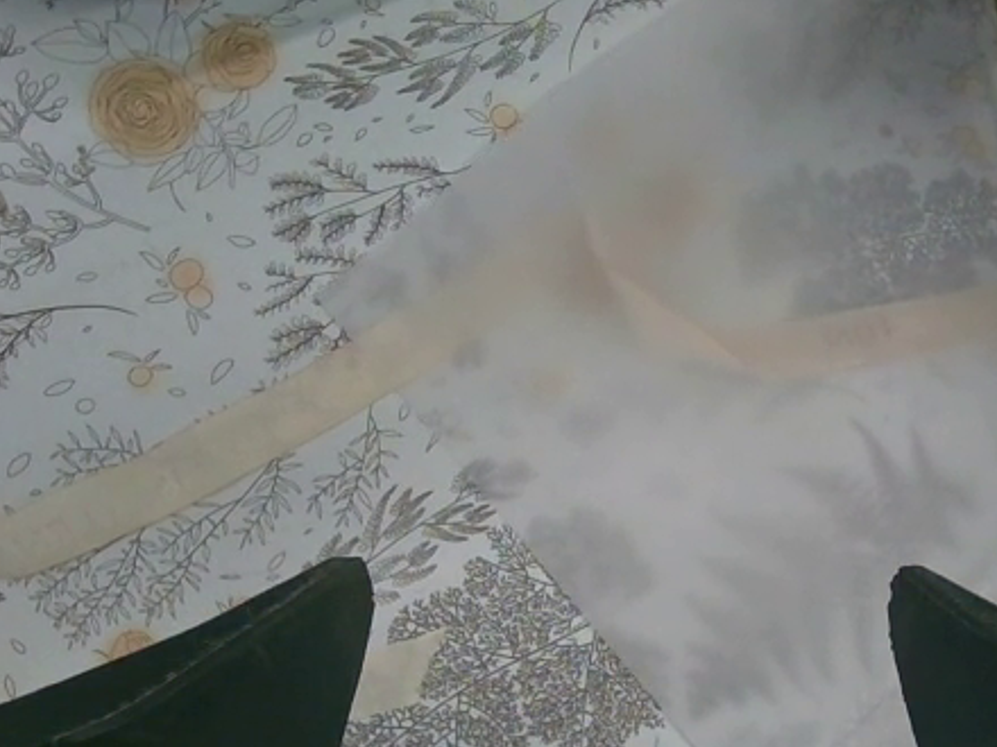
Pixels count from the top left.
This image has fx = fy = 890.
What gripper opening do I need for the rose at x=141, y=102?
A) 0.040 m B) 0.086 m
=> A) 0.040 m
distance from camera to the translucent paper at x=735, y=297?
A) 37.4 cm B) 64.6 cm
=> A) 37.4 cm
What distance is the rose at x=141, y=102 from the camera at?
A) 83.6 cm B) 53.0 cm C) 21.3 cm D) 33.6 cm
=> D) 33.6 cm
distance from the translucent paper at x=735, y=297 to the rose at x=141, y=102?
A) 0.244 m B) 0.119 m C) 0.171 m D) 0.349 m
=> A) 0.244 m
